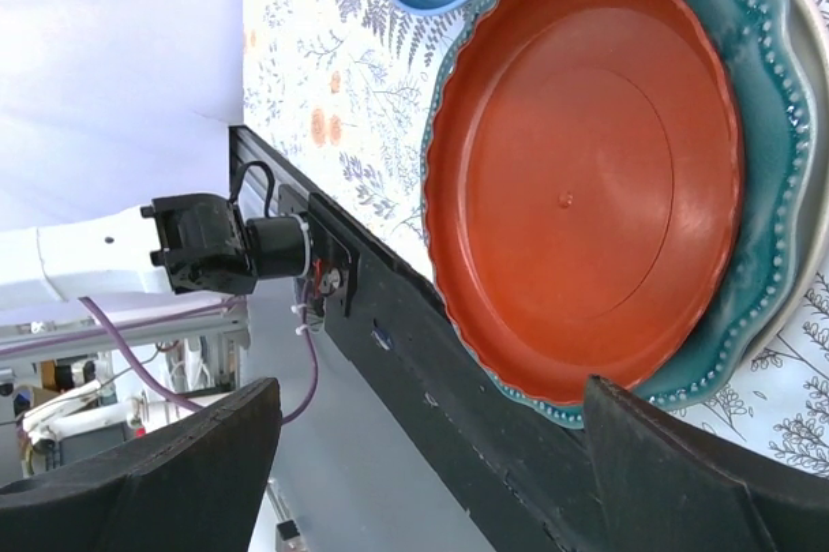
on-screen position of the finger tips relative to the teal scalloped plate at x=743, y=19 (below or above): below
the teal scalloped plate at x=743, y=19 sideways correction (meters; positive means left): -0.091
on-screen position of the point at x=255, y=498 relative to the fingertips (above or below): below
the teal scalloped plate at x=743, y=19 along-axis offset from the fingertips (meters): 0.086
